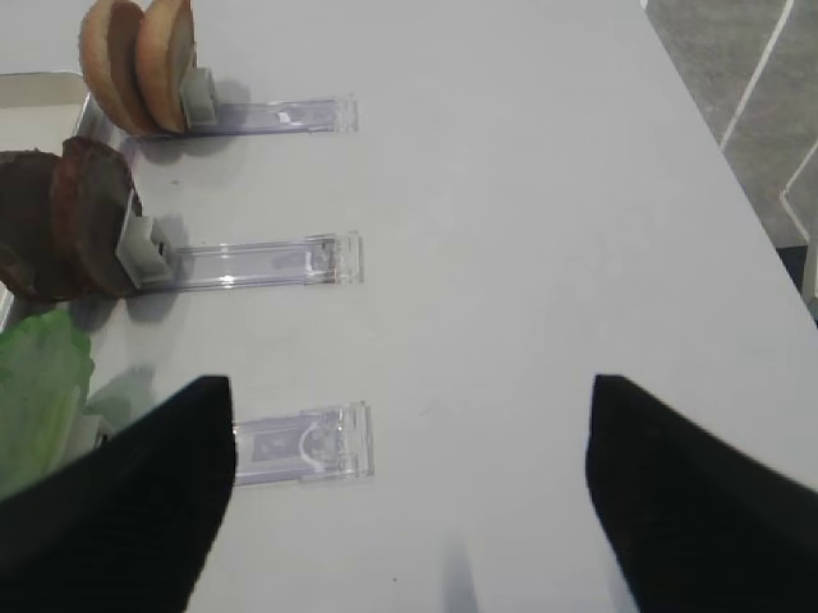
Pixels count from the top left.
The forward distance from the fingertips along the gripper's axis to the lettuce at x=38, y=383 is 13.6 cm.
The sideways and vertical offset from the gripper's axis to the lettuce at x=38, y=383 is 16.2 cm to the left and 7.2 cm down.
